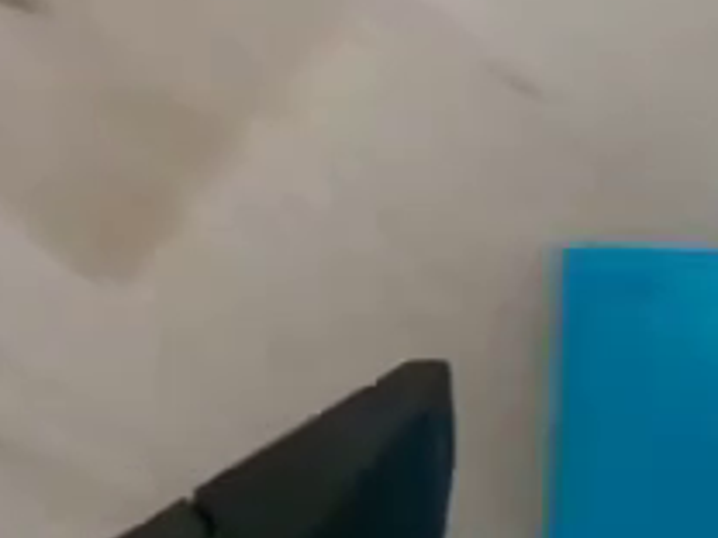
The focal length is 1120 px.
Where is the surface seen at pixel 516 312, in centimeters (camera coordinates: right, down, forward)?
(1.9, 0.5, 13.7)

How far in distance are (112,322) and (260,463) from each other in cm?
6.1

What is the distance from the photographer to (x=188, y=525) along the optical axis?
0.075 meters

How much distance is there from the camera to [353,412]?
9.5 cm

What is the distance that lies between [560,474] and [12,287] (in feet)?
0.224

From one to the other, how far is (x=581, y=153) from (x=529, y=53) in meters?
0.014

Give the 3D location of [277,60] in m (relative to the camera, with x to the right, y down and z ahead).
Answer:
(-0.009, -0.025, 0.138)

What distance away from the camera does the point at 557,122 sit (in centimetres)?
13.5

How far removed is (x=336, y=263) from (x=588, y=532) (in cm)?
4.4

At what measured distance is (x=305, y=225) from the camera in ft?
0.456

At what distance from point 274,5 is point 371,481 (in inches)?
2.86

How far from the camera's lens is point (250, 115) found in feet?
0.455

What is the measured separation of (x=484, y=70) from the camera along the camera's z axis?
135 mm

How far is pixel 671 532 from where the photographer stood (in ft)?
0.431

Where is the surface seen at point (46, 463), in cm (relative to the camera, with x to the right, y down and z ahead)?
(-3.6, 2.3, 14.4)

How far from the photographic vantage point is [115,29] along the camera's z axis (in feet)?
0.458

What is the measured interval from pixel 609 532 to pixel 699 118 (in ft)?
0.169

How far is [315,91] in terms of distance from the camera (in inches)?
5.42
